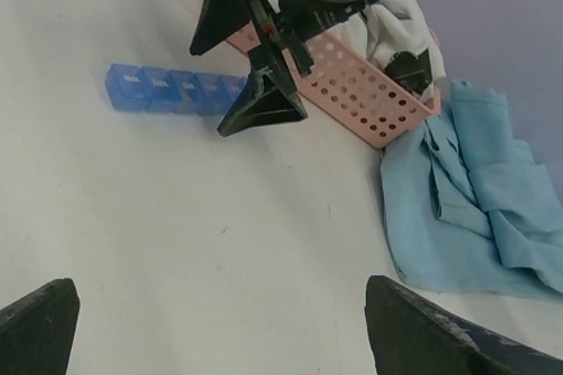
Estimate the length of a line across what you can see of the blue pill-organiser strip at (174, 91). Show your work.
Actual size ≈ 3.9 cm
Edge pixels: (172, 112), (176, 71)
Size in pixels = √((176 - 172)² + (112 - 71)²) = 41 px
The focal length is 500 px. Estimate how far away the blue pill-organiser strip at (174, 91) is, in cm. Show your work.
Distance from the camera = focal length · actual size / size in pixels = 500 · 3.9 / 41 = 47.6 cm
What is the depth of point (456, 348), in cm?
9.1
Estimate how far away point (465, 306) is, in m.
0.545
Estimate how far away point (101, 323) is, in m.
0.328
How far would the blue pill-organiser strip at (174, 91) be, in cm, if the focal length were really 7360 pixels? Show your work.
Distance from the camera = focal length · actual size / size in pixels = 7360 · 3.9 / 41 = 700.1 cm
